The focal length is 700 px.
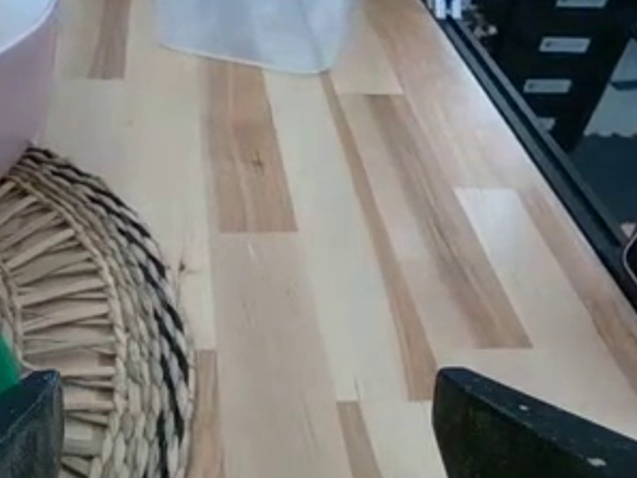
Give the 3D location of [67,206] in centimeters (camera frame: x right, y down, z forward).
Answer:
(-11.9, -1.6, 31.6)

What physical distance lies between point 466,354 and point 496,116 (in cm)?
20.7

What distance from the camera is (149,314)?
0.274m

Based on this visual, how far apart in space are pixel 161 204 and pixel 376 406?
0.147m

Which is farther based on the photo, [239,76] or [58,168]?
[239,76]

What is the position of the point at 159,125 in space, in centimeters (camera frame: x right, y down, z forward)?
(-9.2, -6.6, 39.6)

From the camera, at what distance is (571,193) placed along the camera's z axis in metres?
0.397

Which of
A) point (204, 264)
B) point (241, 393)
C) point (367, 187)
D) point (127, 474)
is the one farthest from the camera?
point (367, 187)

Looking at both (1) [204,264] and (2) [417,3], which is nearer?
(1) [204,264]

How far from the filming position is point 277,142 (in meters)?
0.398

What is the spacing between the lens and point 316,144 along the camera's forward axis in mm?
402

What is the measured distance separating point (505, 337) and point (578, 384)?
1.27 inches

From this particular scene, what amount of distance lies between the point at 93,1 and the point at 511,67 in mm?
407

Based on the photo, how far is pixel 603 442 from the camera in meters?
0.083

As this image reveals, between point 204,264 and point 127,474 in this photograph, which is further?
point 204,264

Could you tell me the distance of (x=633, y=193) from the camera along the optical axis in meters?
1.939

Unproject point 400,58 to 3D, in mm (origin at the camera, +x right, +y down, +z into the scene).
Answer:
(52, -123, 502)

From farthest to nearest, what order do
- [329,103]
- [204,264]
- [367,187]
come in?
[329,103]
[367,187]
[204,264]

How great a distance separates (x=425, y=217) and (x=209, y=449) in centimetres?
17.6

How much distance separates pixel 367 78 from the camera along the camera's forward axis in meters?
0.473

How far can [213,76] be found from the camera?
0.450m

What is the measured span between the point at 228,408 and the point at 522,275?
0.158 metres

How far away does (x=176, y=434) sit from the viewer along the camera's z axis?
9.22 inches
